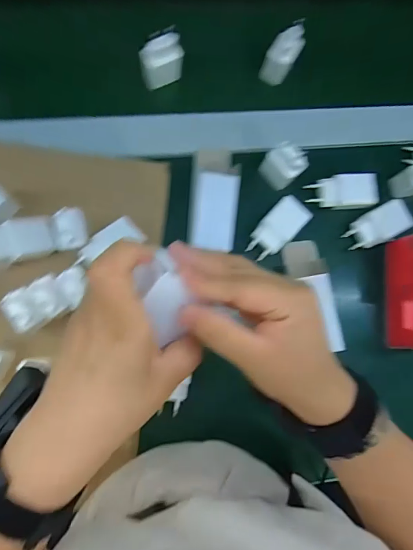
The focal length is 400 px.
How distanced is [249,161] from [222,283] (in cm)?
30.5

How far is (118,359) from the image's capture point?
0.213 m

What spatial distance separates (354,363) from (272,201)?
231 mm

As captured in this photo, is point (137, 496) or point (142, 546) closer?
point (142, 546)

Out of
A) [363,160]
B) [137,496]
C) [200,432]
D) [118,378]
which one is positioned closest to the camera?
[118,378]

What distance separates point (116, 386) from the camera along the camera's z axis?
210mm

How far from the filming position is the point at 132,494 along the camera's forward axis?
13.02 inches

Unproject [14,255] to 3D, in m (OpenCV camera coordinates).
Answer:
(-0.195, -0.020, 0.406)

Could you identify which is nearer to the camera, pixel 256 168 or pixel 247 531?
pixel 247 531

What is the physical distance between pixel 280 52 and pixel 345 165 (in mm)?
157

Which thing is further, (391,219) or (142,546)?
(391,219)

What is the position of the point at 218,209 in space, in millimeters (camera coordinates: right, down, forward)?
(13, -75, 454)

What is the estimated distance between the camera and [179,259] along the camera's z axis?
23.9 centimetres

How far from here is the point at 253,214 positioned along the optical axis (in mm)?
477

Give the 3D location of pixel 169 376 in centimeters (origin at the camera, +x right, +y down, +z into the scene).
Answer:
(-2.2, 6.0, 23.8)

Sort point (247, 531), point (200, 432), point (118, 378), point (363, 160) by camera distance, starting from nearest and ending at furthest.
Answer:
point (118, 378) < point (247, 531) < point (200, 432) < point (363, 160)

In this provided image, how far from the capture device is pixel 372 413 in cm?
25.2

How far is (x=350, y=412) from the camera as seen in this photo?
24.2 centimetres

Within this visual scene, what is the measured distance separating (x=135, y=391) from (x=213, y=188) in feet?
0.971

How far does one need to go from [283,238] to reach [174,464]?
0.886ft

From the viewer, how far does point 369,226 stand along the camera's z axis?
1.589ft

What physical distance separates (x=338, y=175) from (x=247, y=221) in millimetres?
130

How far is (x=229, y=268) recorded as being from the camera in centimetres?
24.1
